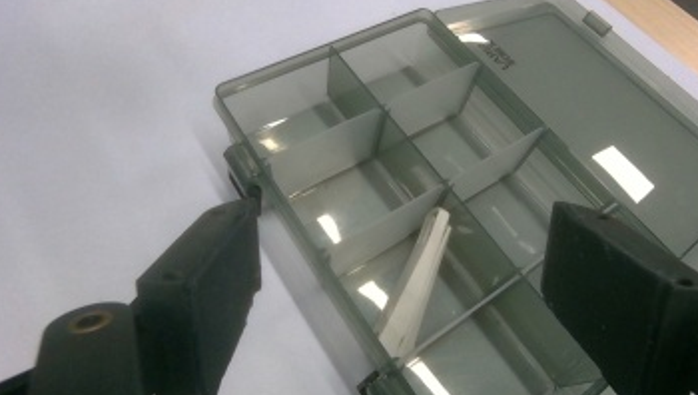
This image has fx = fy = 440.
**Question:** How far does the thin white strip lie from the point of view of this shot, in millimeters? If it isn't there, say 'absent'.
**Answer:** about 186 mm

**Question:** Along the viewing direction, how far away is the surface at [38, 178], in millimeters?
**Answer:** about 216 mm

